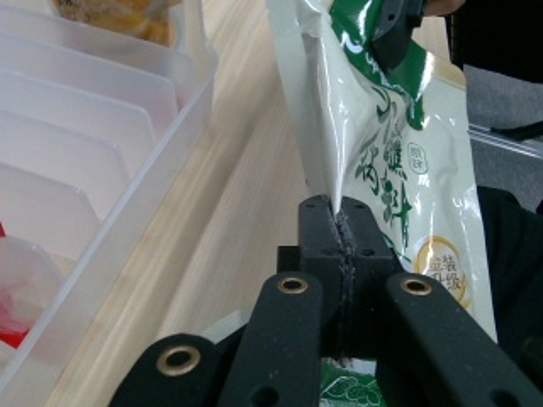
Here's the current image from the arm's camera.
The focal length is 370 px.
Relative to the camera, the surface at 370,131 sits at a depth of 0.131 m.
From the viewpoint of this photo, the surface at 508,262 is 0.302 m away.
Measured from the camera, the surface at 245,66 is 0.312 m away.
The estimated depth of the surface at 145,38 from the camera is 0.219 m.
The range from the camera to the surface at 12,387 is 0.120 m.
